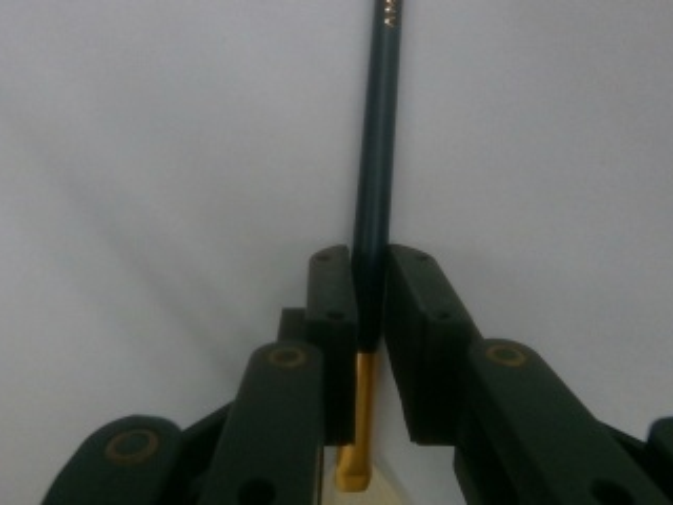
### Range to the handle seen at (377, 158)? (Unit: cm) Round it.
About 11 cm.

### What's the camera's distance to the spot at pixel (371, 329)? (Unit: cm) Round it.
About 9 cm.

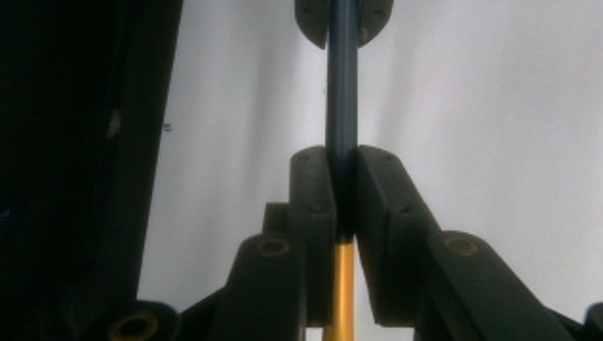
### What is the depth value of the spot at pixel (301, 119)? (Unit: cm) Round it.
About 16 cm.

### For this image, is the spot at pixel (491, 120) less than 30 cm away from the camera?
Yes.

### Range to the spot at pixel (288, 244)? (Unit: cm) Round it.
About 7 cm.

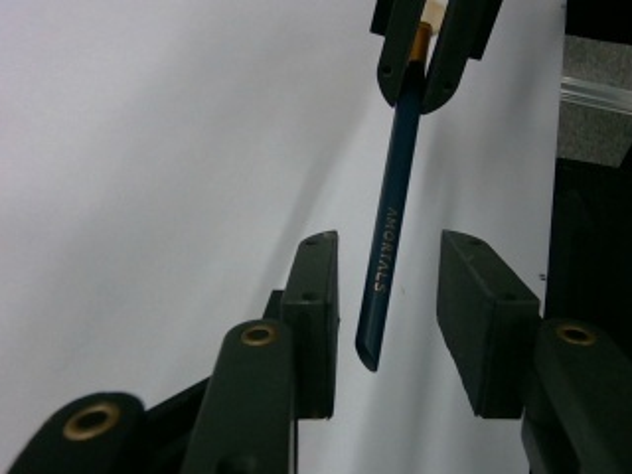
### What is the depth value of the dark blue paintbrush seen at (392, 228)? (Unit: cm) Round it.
About 10 cm.

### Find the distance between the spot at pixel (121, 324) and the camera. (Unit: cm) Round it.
About 17 cm.

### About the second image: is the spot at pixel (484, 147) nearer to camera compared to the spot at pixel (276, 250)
No.

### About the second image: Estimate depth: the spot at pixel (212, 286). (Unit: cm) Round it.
About 17 cm.

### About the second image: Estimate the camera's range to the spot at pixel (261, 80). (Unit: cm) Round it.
About 16 cm.

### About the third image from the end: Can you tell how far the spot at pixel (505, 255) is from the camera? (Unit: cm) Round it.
About 11 cm.

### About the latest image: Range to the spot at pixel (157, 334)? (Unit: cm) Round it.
About 17 cm.

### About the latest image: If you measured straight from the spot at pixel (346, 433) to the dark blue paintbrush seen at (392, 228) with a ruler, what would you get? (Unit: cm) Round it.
About 9 cm.

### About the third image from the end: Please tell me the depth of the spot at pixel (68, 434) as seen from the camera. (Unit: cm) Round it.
About 12 cm.

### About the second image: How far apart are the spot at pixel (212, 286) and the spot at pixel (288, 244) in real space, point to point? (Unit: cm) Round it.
About 11 cm.

